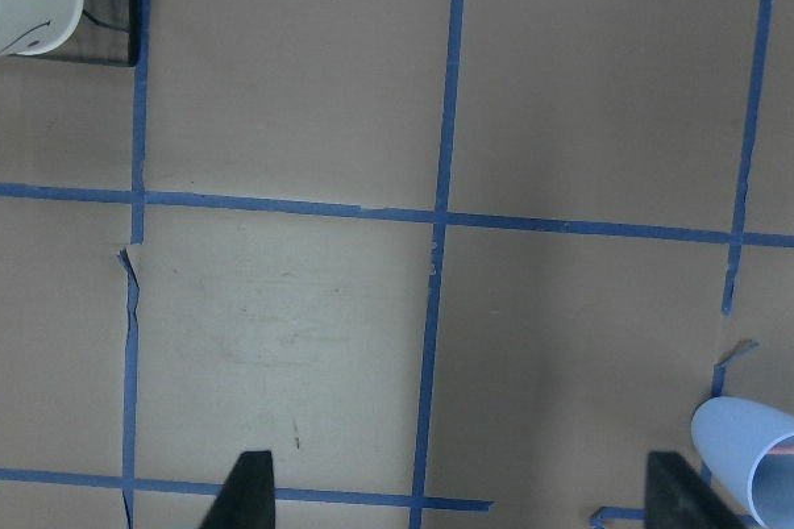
Input: Estimate the straight-line distance from the gripper tips to the cup @ 736,432.
A. 60.8 cm
B. 37.3 cm
Output: B
